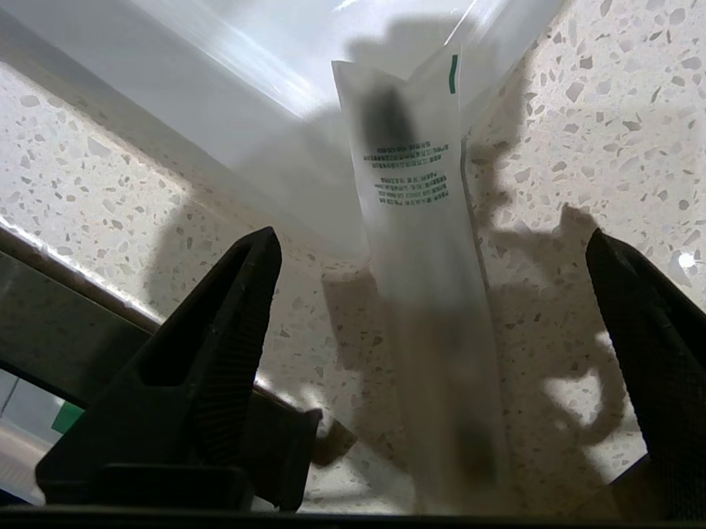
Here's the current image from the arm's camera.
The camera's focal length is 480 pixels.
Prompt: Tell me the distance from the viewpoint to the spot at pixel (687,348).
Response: 8.3 centimetres.

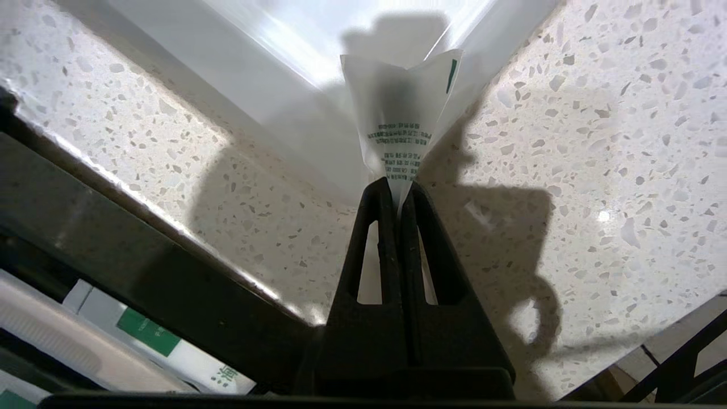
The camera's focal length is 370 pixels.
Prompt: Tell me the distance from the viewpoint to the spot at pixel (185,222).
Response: 17.0 centimetres.

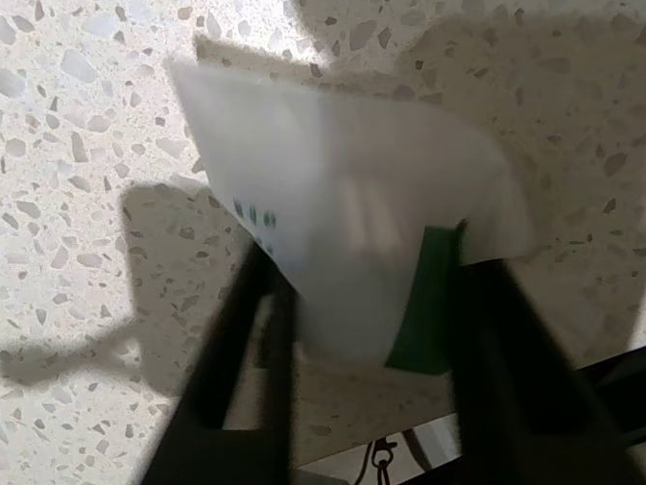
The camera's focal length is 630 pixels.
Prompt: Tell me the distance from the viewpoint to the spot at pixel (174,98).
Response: 12.3 centimetres.

